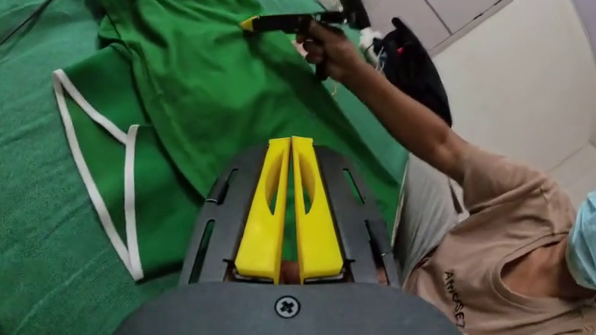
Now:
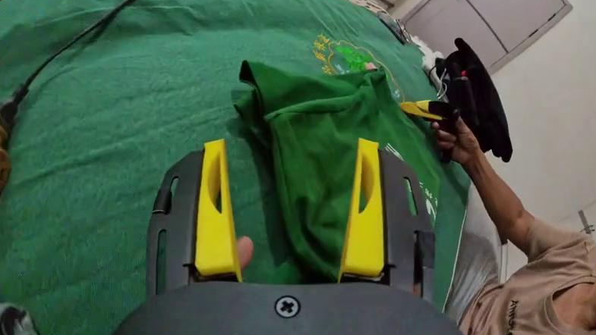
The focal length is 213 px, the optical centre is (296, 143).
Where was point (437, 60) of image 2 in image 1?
[375, 39]
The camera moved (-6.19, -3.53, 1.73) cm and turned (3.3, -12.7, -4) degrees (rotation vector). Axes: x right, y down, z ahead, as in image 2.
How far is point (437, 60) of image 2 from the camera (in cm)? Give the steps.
Same point in image 1: (375, 39)
Lens distortion: too large to triangulate
Depth ≈ 96.5 cm
